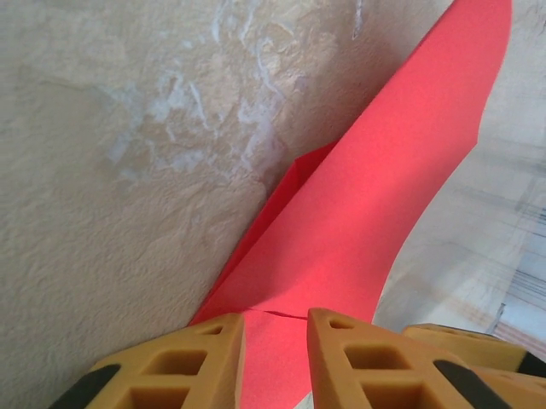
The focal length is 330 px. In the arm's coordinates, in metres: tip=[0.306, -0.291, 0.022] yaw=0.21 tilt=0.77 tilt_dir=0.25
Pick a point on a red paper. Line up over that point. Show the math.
Red paper: pixel (321, 246)
Where the gripper would land: (262, 315)
Gap right in the image ≈ 0.022 m
Gap up in the image ≈ 0.016 m
Image right, in the arm's axes = (cos(yaw), sin(yaw)) = (cos(0.21), sin(0.21)) = (0.978, 0.208)
Image up, in the arm's axes = (-sin(yaw), cos(yaw)) = (-0.208, 0.978)
Move = gap right * image right + gap up * image up = 0.022 * (0.978, 0.208) + 0.016 * (-0.208, 0.978) = (0.018, 0.020) m
New position = tip + move = (0.306, -0.291) + (0.018, 0.020) = (0.324, -0.271) m
Distance to move = sqrt(0.018^2 + 0.020^2) = 0.027 m
Lined up already (within 0.02 m)? 0.027 >= 0.02, so no
